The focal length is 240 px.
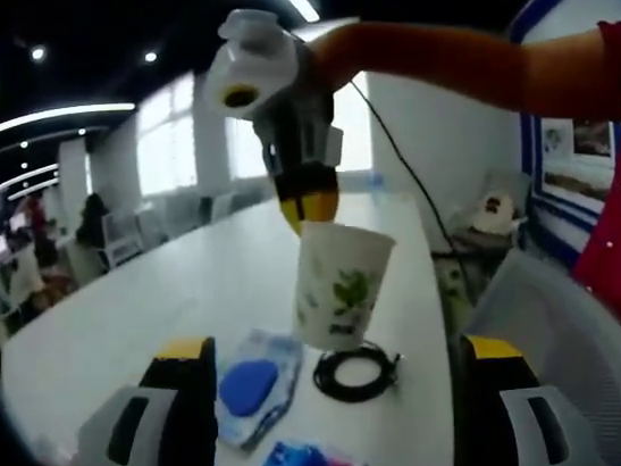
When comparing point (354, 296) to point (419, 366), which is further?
point (419, 366)

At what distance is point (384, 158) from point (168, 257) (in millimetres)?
2065

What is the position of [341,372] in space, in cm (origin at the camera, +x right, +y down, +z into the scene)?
(4.1, 20.8, 31.6)

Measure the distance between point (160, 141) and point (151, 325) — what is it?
3891 millimetres

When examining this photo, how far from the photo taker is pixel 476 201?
1.957 metres

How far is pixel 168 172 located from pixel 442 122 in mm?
3816

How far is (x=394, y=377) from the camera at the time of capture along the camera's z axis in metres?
0.273

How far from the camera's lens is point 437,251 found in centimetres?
227.8

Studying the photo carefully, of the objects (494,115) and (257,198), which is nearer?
(494,115)

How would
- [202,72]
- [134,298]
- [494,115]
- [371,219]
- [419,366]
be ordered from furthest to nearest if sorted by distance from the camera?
[202,72], [494,115], [371,219], [134,298], [419,366]

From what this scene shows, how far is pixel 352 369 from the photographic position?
31.6 centimetres

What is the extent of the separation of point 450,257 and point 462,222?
2.323 feet

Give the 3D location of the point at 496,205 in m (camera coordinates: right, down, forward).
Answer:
(1.444, -0.231, 1.466)

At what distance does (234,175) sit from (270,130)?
2915 mm

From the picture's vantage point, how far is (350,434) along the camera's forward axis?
0.209m

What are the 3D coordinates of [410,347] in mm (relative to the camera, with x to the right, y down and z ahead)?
(160, 188, 338)

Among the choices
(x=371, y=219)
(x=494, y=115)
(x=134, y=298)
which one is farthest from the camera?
(x=494, y=115)

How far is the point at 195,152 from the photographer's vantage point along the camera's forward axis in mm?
3006

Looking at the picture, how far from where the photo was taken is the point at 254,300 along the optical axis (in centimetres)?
54.1

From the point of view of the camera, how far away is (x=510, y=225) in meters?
1.294

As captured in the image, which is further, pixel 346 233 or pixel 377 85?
pixel 377 85

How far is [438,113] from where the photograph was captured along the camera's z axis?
1.855 m

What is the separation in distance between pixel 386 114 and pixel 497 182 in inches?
48.08
